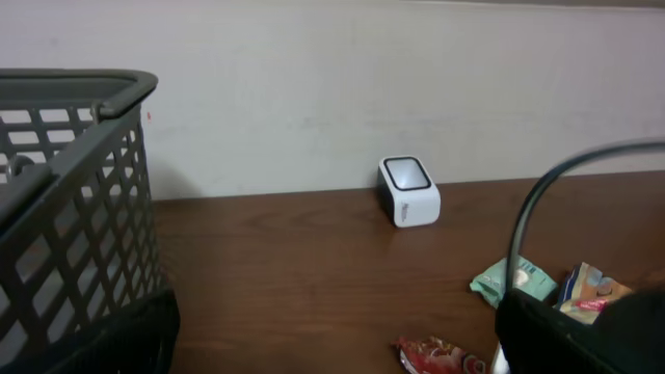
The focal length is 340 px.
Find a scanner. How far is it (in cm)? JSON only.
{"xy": [408, 191], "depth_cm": 56.0}
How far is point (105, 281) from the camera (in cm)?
24.4
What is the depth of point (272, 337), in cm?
39.0
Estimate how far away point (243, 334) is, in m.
0.39
